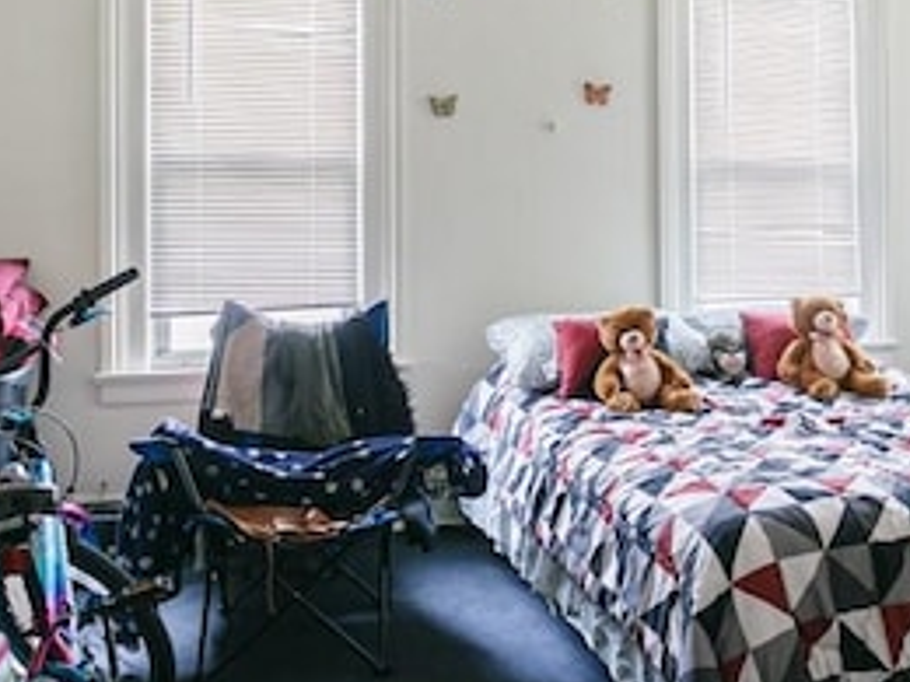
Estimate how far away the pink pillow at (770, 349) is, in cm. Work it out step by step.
Endpoints: (767, 310), (767, 380)
Real span ≈ 25.3 cm
Span in the image = 380 - 310 = 70 px
Focal length ≈ 1020 px
Depth = focal length × real span / span in the image = 1020 × 25.3 / 70 = 368.7 cm
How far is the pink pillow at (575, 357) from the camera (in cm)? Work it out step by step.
Endpoints: (577, 316), (581, 399)
Real span ≈ 27.5 cm
Span in the image = √((581 - 577)² + (399 - 316)²) = 83 px
Depth = focal length × real span / span in the image = 1020 × 27.5 / 83 = 338.0 cm
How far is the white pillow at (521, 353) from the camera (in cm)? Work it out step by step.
Endpoints: (528, 314), (529, 393)
Real span ≈ 27.6 cm
Span in the image = √((529 - 528)² + (393 - 314)²) = 79 px
Depth = focal length × real span / span in the image = 1020 × 27.6 / 79 = 356.4 cm
